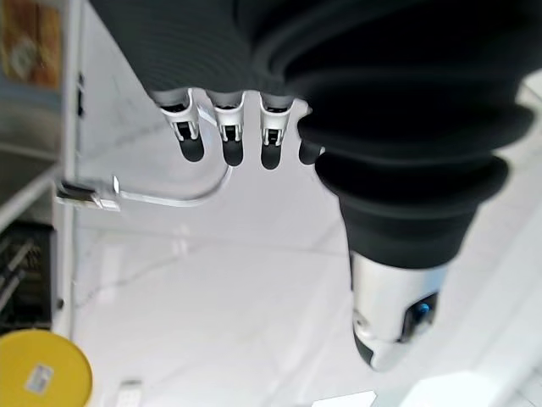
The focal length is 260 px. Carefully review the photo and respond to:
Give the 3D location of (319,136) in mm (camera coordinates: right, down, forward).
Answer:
(10, -18, 57)

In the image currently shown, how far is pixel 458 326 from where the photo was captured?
4.222ft

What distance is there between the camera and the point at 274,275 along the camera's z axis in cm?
86.3

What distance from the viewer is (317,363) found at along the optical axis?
1.154 m

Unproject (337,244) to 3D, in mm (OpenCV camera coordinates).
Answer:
(216, 84, 898)

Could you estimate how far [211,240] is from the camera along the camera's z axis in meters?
0.729

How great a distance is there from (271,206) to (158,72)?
683 millimetres

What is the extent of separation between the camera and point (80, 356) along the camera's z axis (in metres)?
0.474

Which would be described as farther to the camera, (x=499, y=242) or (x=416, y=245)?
(x=499, y=242)

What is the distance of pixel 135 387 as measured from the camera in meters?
0.843

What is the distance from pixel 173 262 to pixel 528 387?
2.139 metres

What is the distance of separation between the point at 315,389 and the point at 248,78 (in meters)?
1.458

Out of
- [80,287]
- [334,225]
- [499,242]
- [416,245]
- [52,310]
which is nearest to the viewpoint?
[416,245]

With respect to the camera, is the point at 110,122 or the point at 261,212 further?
the point at 261,212

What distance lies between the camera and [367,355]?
120mm

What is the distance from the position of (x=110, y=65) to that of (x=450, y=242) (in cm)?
63.4

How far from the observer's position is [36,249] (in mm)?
439

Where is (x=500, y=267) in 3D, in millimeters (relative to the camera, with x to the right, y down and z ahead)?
(1035, 216, 1189)

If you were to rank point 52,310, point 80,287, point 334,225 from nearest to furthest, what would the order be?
1. point 52,310
2. point 80,287
3. point 334,225

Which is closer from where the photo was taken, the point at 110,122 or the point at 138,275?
the point at 110,122

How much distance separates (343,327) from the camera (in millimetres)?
1107

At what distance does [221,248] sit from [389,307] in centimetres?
67.4

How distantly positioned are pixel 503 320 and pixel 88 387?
5.824 ft
